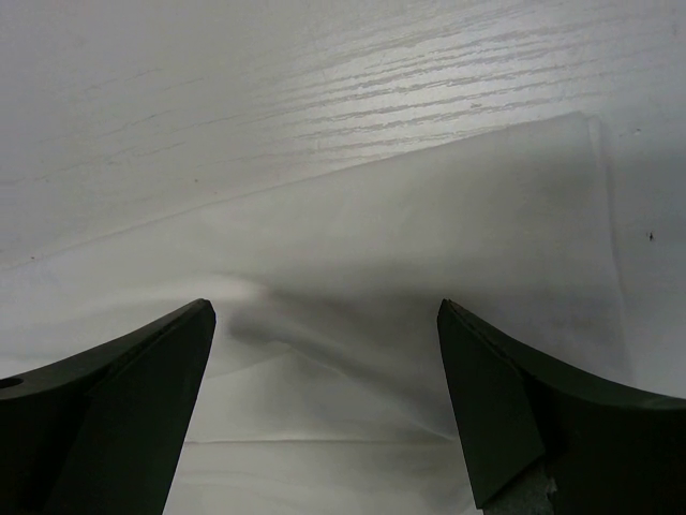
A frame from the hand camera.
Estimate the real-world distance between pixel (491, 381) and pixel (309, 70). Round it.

Approximately 12 cm.

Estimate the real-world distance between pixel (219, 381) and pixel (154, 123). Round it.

Approximately 12 cm.

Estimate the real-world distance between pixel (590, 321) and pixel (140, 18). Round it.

Approximately 20 cm.

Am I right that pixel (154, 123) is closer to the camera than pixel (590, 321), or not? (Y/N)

N

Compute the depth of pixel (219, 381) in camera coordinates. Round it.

Its depth is about 20 cm.

